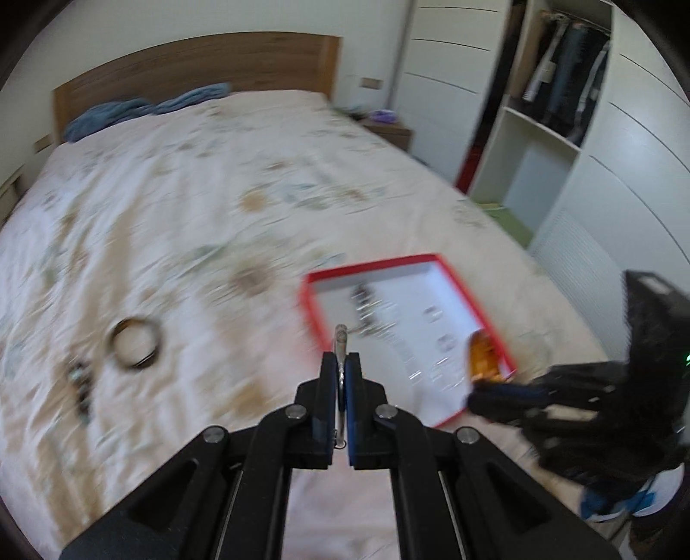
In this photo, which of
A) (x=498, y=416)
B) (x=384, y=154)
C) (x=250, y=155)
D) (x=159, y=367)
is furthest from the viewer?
(x=384, y=154)

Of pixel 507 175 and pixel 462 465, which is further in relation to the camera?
pixel 507 175

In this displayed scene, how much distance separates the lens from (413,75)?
1321 mm

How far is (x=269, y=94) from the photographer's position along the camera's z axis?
100.3 cm

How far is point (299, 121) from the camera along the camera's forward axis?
3.013ft

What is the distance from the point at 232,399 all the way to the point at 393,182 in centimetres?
55.5

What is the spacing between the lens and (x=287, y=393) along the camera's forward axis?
24.7 centimetres

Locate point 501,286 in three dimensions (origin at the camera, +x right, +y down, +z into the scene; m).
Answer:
(0.267, -0.006, 0.386)

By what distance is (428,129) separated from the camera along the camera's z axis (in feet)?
4.677

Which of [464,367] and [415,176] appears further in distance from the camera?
[415,176]

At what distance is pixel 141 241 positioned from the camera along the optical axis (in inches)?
13.51

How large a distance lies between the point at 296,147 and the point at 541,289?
715mm

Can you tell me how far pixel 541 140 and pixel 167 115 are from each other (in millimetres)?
2116

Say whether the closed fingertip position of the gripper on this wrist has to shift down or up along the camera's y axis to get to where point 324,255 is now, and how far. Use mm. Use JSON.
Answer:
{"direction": "up", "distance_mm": 83}

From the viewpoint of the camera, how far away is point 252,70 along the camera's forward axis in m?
1.079

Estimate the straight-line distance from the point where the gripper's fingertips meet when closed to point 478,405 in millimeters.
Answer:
98

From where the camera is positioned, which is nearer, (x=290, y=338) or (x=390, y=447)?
(x=390, y=447)

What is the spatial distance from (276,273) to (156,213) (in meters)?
0.293

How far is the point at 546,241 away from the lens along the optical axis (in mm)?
974

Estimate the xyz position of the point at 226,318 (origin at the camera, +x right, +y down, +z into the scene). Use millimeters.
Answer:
(-131, 33, 281)

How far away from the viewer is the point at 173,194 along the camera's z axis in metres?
0.441

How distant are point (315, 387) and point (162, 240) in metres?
0.400

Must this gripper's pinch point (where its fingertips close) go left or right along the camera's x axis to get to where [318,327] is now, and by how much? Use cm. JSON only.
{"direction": "left", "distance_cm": 2.5}

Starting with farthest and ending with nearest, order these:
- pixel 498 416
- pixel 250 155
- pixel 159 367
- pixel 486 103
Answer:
pixel 486 103, pixel 250 155, pixel 159 367, pixel 498 416

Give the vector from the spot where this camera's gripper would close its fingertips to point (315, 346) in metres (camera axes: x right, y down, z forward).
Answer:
(-0.028, 0.027, 0.153)

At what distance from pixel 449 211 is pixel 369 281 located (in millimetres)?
301

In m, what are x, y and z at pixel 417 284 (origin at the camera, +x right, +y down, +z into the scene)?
(0.108, -0.008, 0.368)
